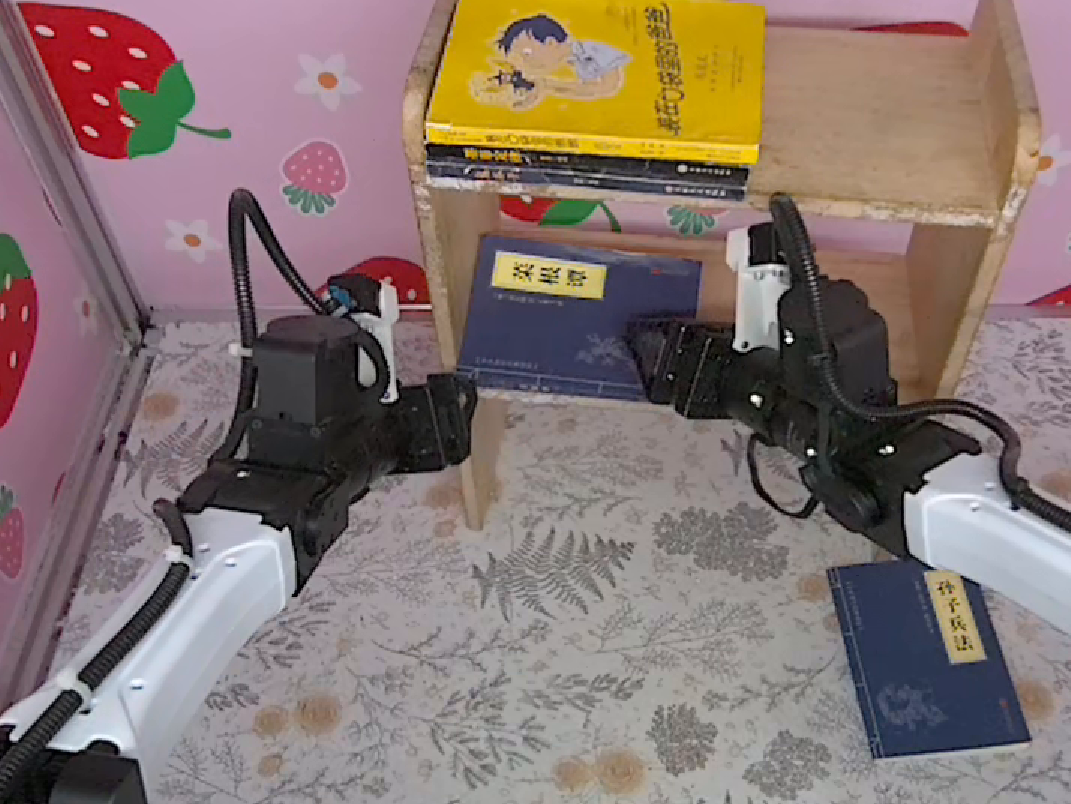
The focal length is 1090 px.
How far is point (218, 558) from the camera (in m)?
0.574
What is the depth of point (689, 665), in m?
0.969
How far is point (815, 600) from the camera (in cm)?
101.1
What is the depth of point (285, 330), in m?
0.682
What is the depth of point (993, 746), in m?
0.912
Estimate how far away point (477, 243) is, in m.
0.909
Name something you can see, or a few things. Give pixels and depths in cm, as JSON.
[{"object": "black book yellow title", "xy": [600, 174], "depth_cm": 70.8}, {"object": "yellow cartoon cover book", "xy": [566, 69], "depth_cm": 72.2}, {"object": "wooden two-tier shelf", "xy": [918, 128], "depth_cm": 75.2}]
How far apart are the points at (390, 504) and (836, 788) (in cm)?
48.9
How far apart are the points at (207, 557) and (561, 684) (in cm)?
44.9
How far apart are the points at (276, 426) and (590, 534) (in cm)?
44.1
